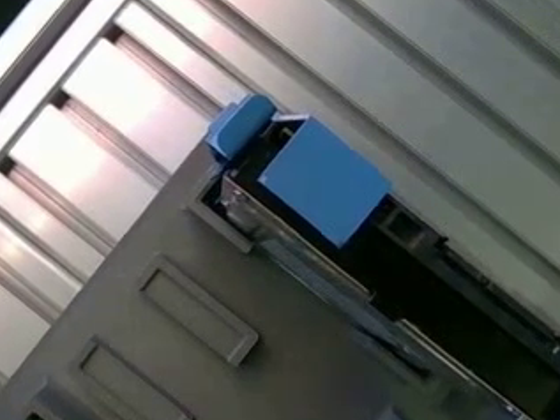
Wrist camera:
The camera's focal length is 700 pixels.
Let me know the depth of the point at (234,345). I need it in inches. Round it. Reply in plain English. From the lens, the point at (234,345) is about 12 in away.
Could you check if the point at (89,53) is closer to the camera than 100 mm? no
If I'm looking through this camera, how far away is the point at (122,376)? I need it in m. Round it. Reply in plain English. The z-distance from the camera to the point at (122,376) is 0.30 m.
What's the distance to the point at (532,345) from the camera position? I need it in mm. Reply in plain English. The estimated depth of the point at (532,345) from the camera is 172 mm.
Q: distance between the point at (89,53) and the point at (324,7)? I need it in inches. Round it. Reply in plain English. The straight-line distance between the point at (89,53) and the point at (324,7) is 4 in.
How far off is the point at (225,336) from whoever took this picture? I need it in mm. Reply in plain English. The estimated depth of the point at (225,336) from the camera is 306 mm.
